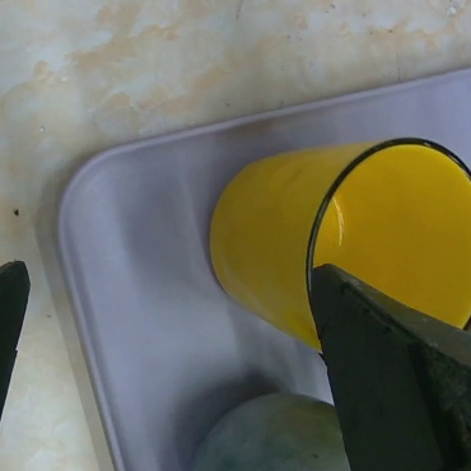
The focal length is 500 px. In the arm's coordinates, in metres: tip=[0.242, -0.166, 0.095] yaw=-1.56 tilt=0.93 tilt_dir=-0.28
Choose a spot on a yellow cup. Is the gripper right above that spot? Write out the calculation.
Yellow cup: at (393, 211)
Going straight down, the gripper lands at: (109, 256)
Offset right in the picture ≈ 0.120 m
Offset up in the picture ≈ 0.020 m
Picture right, in the arm's axes = (cos(yaw), sin(yaw)) = (cos(-1.56), sin(-1.56)) = (0.011, -1.000)
Picture up, in the arm's axes = (-sin(yaw), cos(yaw)) = (1.000, 0.011)
Move = offset right × picture right + offset up × picture up = 0.120 × (0.011, -1.000) + 0.020 × (1.000, 0.011) = (0.021, -0.120) m
Goal = tip + move = (0.242, -0.166) + (0.021, -0.120) = (0.263, -0.286) m
Length of the move = √(0.021² + (-0.120)²) = 0.122 m
Lined up (within 0.02 m)? 0.122 ≥ 0.02, so no
